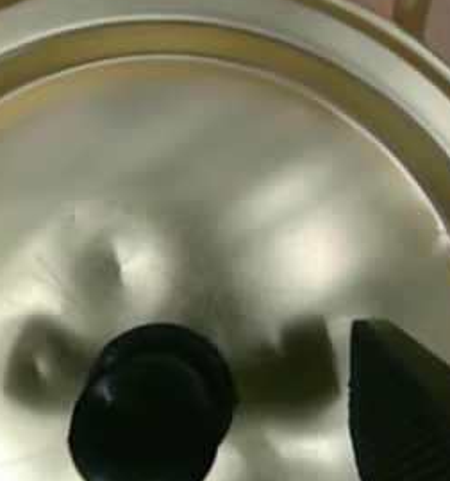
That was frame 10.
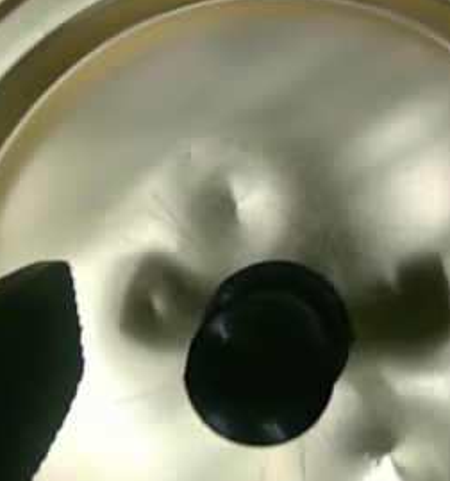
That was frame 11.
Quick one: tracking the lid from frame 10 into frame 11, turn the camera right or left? right
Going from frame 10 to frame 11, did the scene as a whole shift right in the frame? yes
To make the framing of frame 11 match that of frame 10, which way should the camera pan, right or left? right
